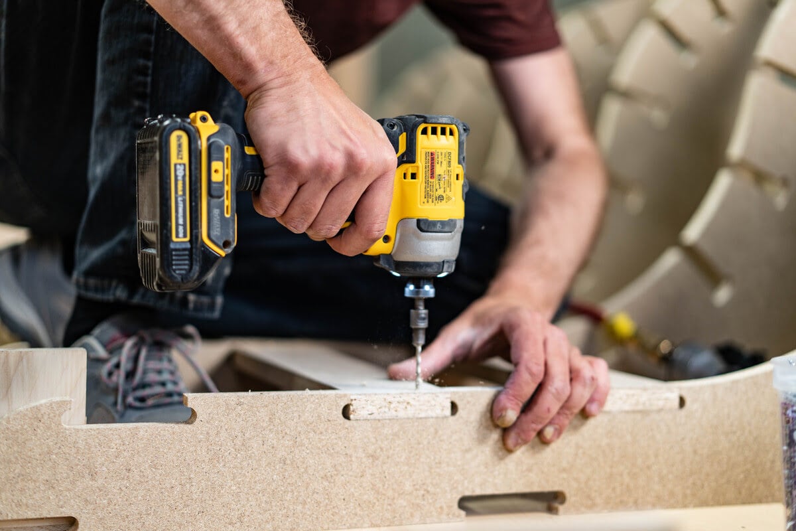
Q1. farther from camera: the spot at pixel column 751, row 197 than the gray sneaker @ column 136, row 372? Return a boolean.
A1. True

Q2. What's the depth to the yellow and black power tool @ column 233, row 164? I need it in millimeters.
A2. 824 mm

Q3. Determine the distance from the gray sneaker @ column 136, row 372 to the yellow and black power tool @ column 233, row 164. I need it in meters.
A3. 0.242 m

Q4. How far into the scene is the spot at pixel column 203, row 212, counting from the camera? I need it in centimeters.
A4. 81.7 cm

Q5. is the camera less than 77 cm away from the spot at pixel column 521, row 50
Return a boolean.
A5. False

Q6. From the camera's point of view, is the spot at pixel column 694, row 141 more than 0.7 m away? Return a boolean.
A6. True

